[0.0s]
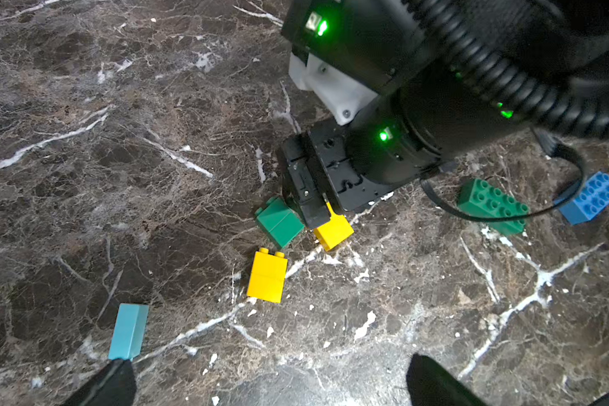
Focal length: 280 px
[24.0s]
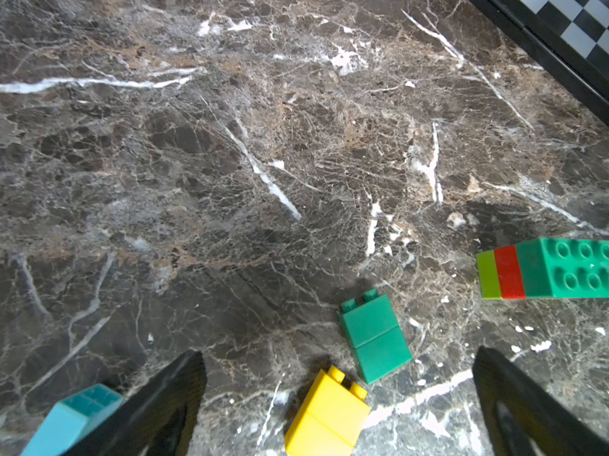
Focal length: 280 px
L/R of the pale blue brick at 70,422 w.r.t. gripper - left
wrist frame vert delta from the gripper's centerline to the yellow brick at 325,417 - down 3 in
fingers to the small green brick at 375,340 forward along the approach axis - 2 in
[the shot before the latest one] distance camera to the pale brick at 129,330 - 9 in
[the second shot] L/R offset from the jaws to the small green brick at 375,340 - right 1 in
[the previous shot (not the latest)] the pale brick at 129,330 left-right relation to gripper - left
